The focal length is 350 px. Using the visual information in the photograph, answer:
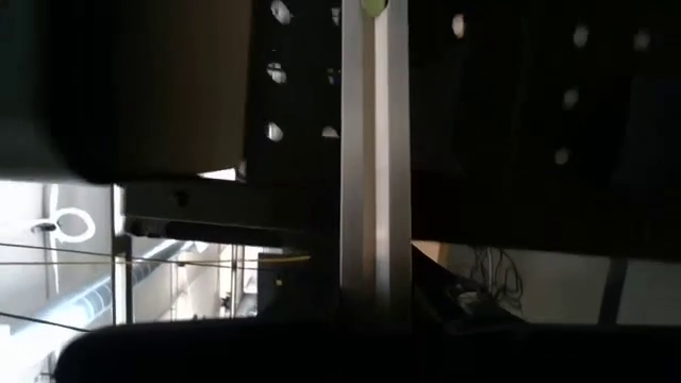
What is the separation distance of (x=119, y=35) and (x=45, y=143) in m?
0.049

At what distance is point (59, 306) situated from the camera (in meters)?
1.979

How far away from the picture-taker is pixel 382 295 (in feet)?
0.234

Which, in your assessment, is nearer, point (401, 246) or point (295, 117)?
point (401, 246)

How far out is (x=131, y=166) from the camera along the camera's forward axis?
13.8cm

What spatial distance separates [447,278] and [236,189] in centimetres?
14.6

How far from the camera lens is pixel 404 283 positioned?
72 mm

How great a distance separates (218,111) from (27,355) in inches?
98.60

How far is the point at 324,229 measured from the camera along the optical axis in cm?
19.7

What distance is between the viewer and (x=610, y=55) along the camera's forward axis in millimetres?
180

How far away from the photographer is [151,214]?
0.630ft

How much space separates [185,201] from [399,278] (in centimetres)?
15.9

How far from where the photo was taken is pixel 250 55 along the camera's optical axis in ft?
0.619

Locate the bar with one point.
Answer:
(375,160)

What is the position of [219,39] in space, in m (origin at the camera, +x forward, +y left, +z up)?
(0.178, 0.064, 0.081)

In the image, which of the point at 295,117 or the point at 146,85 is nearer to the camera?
the point at 146,85

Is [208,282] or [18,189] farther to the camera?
[208,282]

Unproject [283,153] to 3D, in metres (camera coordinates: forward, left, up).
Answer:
(0.195, 0.034, 0.023)
